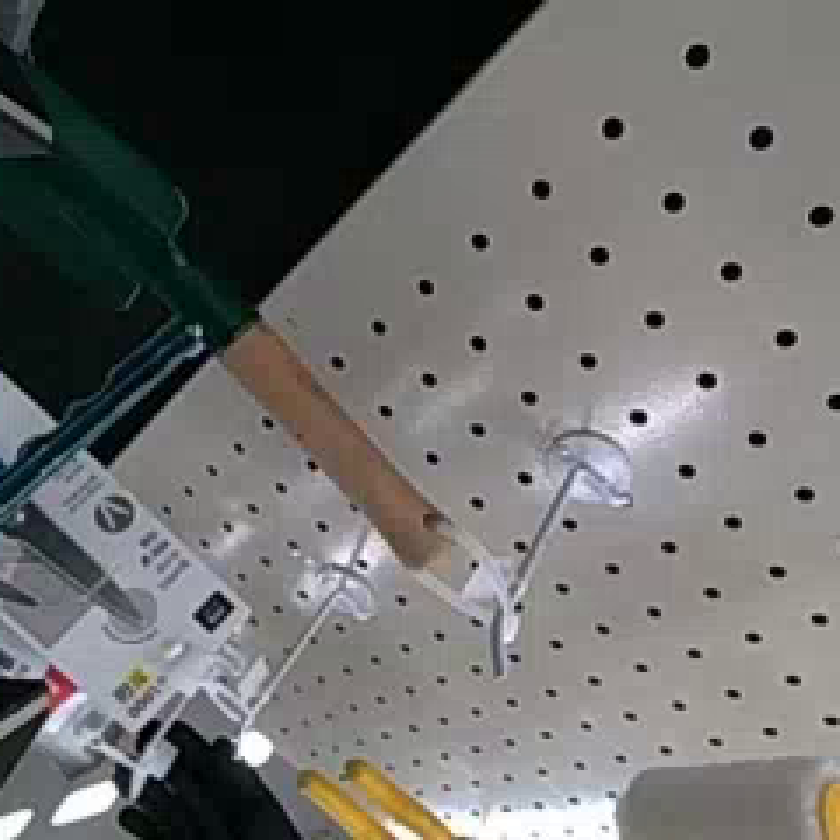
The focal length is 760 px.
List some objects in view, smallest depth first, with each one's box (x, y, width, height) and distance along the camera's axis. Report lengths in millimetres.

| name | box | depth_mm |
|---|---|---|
| wooden handle | [224, 322, 231, 248] | 213 |
| metal pegboard hook | [490, 430, 144, 249] | 296 |
| metal pegboard hook | [238, 525, 140, 210] | 407 |

